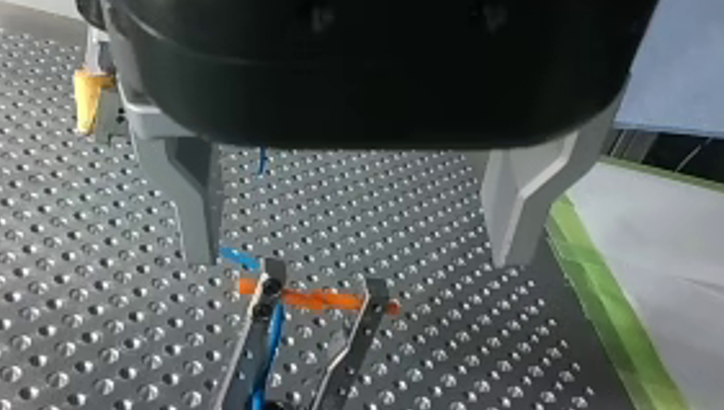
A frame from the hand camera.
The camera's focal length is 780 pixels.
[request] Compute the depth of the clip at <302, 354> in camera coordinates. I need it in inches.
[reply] 16.2 inches
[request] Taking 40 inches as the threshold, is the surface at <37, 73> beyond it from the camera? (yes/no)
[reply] no
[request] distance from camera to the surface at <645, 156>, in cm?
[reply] 138.9 centimeters
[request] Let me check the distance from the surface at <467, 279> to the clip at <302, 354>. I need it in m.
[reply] 0.158 meters
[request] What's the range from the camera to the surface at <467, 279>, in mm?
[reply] 529 millimeters
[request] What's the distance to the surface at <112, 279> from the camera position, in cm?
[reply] 40.8 centimeters
